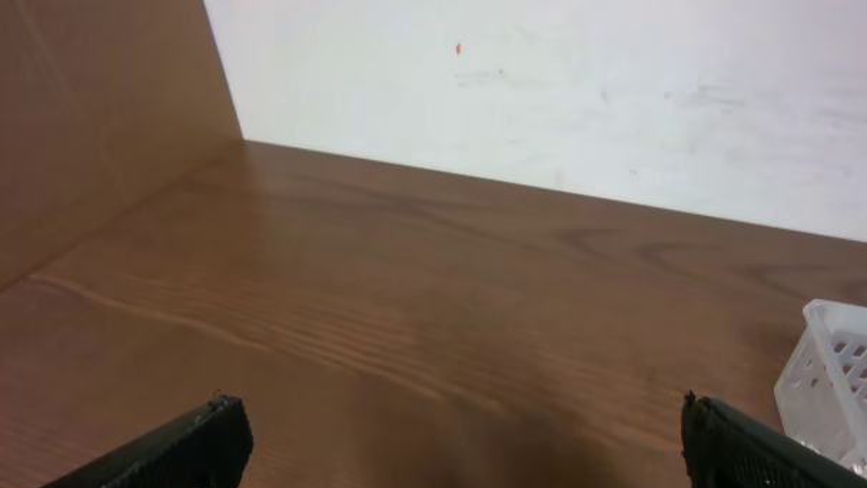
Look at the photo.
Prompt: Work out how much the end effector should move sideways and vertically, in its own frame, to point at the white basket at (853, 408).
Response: It's 23.3 cm to the right and 12.8 cm down in the gripper's frame.

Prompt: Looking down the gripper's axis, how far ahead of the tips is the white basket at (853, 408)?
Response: Something like 13.6 cm.

